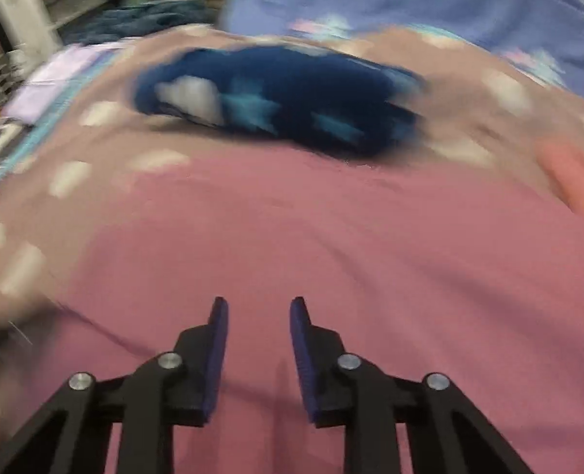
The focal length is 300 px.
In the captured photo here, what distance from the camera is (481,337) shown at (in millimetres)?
133

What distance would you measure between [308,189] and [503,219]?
0.15 metres

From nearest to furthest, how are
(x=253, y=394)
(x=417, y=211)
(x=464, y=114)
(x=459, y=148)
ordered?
1. (x=253, y=394)
2. (x=417, y=211)
3. (x=459, y=148)
4. (x=464, y=114)

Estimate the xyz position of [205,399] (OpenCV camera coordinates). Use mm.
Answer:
(-22, 44, 69)

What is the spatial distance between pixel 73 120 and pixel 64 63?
328 mm

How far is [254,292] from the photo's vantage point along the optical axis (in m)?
0.17

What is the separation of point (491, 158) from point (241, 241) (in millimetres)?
284

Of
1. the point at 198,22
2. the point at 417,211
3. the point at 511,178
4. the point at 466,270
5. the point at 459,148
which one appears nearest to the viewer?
the point at 466,270

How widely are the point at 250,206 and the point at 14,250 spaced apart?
307 mm

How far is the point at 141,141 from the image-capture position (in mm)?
343

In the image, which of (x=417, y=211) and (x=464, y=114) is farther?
(x=464, y=114)

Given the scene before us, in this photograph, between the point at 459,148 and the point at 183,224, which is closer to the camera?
the point at 183,224

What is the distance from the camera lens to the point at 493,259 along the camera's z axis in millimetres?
161

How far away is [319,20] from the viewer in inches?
25.82

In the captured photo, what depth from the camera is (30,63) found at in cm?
159.1

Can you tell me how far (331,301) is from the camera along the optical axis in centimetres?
16.3

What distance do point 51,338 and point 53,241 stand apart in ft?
0.43

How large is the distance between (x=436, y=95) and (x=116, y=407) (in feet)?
1.57

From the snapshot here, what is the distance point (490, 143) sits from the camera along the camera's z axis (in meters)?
0.31

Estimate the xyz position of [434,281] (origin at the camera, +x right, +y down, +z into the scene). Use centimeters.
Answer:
(8.4, 2.6, 16.0)

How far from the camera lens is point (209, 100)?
282 mm

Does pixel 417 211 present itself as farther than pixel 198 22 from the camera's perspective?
No

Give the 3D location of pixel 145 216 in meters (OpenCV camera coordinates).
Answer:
(-0.119, -0.017, 0.222)
